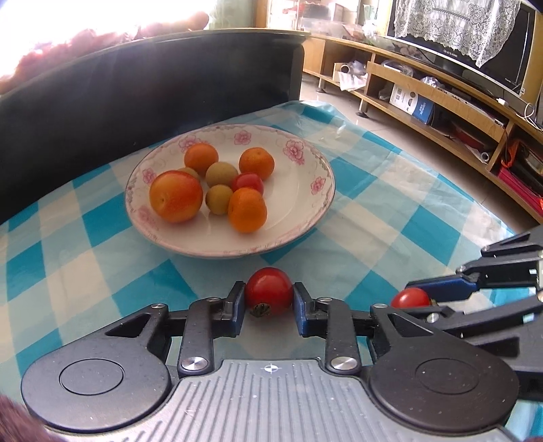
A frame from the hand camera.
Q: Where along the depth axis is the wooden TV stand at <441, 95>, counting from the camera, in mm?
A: 703 mm
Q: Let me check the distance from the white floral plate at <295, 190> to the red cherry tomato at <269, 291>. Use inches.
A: 4.4 in
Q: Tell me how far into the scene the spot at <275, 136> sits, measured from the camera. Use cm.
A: 25.2 cm
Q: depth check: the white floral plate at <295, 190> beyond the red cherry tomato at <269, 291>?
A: yes
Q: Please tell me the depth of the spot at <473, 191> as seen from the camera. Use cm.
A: 77.8 cm
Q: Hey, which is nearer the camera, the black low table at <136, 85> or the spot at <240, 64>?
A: the black low table at <136, 85>
